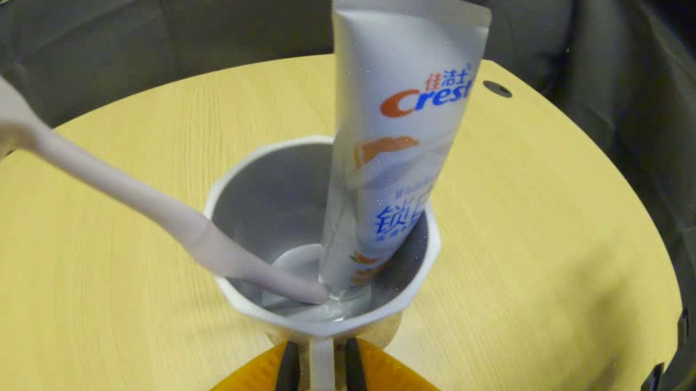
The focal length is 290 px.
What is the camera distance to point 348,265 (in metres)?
0.116

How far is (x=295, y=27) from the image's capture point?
1.376ft

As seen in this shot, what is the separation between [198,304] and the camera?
0.159 meters

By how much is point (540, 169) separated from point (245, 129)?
334mm

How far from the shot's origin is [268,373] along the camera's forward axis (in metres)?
0.090

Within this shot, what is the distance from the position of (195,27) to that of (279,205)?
45.7 cm

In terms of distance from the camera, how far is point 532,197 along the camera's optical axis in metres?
0.251

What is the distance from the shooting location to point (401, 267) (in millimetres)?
120

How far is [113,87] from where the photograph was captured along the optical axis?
1.215ft

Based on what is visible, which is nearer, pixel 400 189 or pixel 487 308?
pixel 400 189

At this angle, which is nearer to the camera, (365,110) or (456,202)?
(365,110)

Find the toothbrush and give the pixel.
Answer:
(100, 181)

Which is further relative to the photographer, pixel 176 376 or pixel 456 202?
pixel 456 202

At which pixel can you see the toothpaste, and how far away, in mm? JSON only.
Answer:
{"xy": [397, 136], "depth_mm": 66}

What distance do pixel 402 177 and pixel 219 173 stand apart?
0.656ft

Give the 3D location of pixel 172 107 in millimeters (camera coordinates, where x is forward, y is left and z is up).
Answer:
(290, 212, 132)

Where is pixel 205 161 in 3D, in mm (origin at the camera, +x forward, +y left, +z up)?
(237, 129, 39)

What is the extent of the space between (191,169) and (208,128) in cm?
6.5

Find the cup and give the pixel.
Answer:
[321, 252]

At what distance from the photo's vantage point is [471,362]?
149 mm
